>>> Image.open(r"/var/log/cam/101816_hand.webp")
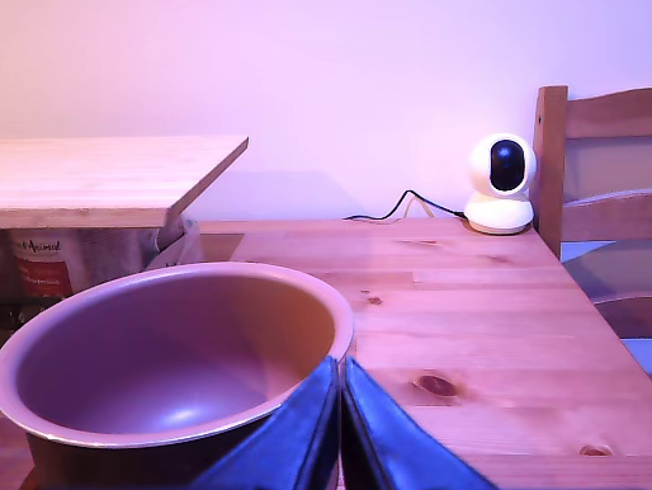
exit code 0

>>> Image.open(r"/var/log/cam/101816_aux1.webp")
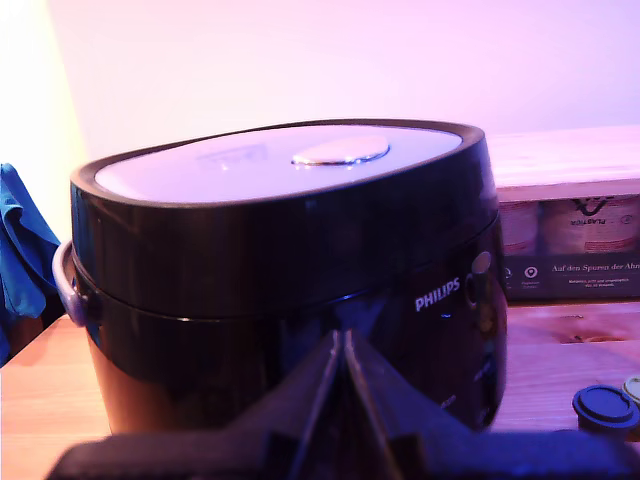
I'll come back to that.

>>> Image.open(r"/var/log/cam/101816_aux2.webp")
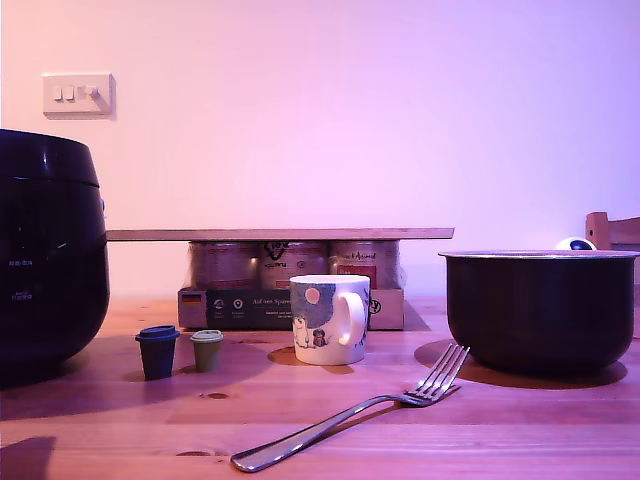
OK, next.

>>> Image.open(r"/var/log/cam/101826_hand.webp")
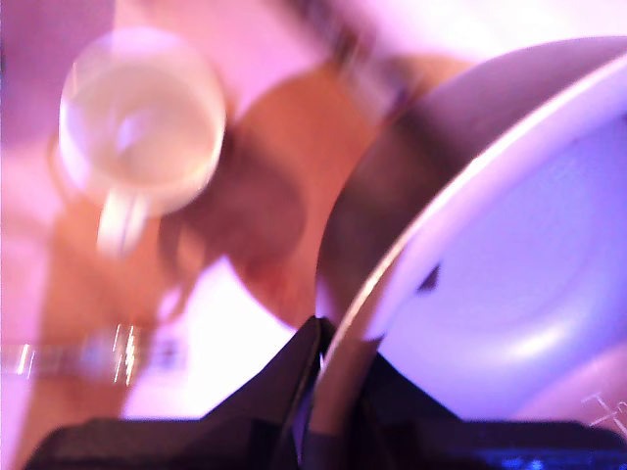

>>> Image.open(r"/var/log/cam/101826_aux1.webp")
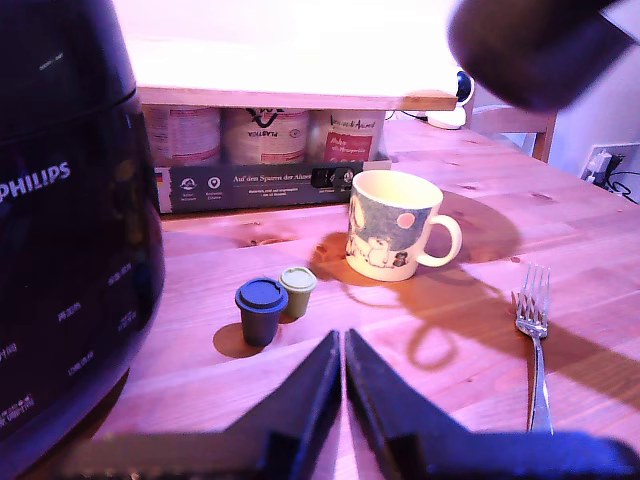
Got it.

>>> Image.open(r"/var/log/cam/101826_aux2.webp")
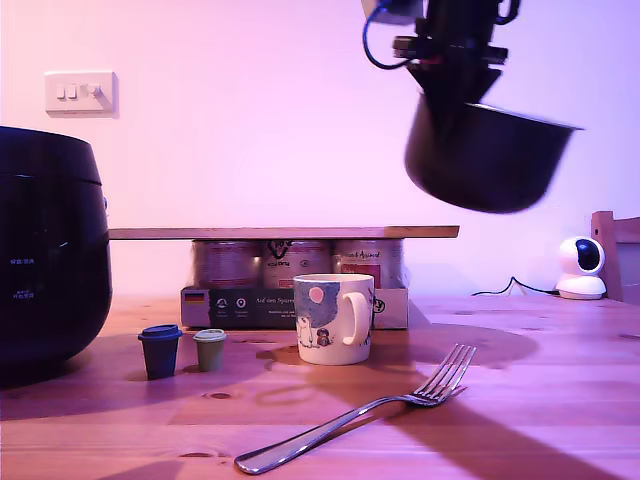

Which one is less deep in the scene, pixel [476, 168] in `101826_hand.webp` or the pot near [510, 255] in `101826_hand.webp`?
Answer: pixel [476, 168] in `101826_hand.webp`
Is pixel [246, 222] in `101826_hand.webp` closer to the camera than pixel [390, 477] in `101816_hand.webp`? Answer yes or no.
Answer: no
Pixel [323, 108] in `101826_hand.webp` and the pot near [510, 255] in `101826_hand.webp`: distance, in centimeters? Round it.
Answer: 22
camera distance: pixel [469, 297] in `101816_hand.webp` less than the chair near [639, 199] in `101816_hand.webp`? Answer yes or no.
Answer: yes
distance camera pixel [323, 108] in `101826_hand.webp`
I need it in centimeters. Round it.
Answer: 35
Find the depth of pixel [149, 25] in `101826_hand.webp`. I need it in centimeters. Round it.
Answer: 33
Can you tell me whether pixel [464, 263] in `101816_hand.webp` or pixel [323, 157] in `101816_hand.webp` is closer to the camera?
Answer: pixel [464, 263] in `101816_hand.webp`
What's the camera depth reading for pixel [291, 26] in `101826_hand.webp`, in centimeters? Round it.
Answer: 35
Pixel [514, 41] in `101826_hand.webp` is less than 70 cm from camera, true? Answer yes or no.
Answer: yes
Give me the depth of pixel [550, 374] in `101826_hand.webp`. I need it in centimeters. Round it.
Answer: 20
